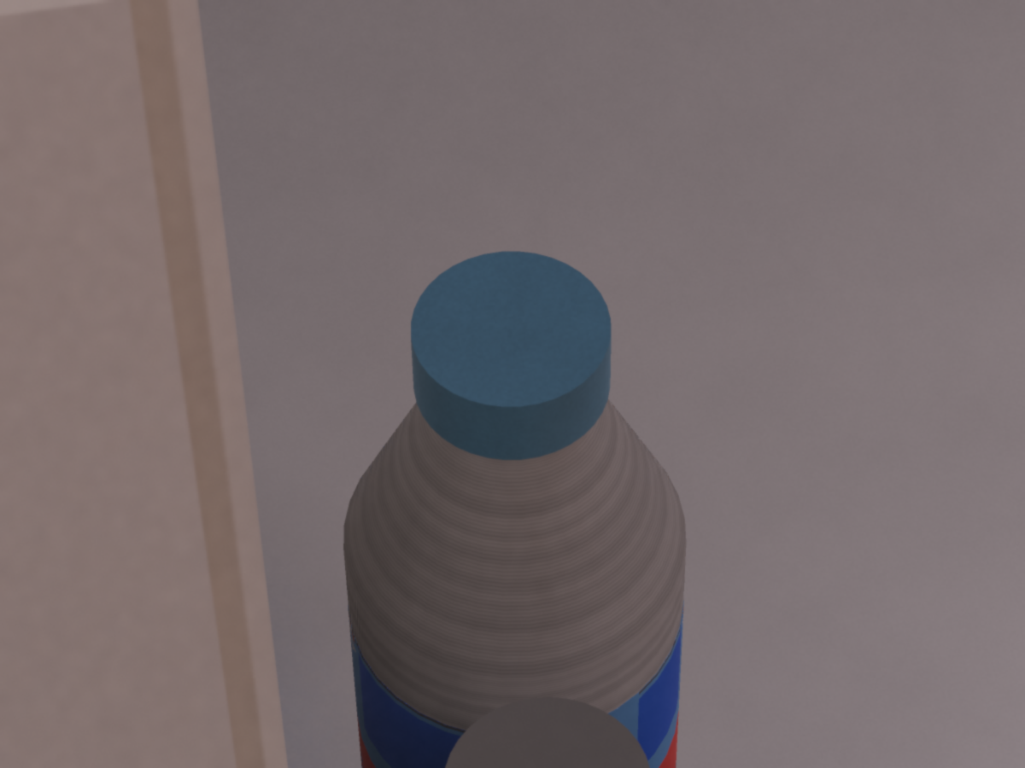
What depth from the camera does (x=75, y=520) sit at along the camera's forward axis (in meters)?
0.319

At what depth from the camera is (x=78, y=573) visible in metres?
0.326

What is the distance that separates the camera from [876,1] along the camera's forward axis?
79.7cm

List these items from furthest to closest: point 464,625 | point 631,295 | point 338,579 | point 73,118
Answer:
point 631,295 → point 338,579 → point 464,625 → point 73,118

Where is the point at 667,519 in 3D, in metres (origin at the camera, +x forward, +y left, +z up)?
(0.548, -0.025, -0.022)

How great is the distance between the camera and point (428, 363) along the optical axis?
51.0 centimetres

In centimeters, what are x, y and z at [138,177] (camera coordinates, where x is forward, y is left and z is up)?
(28.4, 3.1, 1.7)

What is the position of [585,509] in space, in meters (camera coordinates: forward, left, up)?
(0.528, -0.011, -0.019)

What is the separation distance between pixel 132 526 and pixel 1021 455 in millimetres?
418

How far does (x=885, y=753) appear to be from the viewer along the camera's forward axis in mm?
670

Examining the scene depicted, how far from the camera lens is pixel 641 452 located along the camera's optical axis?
544 mm

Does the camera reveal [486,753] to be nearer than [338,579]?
Yes

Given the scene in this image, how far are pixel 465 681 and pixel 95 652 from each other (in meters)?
0.209

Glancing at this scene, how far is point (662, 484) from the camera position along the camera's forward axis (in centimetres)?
55.0

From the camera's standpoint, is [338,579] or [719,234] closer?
[338,579]

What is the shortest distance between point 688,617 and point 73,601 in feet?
1.216

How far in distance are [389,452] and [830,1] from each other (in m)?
0.289

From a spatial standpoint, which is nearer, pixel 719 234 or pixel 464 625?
pixel 464 625

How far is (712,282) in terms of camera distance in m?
0.745

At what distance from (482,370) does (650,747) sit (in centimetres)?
9.5

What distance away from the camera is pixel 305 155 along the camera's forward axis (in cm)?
76.9

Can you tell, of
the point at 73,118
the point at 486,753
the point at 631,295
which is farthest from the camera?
the point at 631,295
